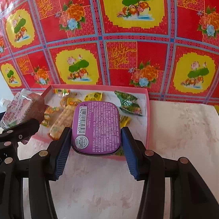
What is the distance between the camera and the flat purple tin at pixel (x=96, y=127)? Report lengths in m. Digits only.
0.114
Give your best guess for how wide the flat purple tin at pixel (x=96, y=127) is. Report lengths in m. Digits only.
0.047
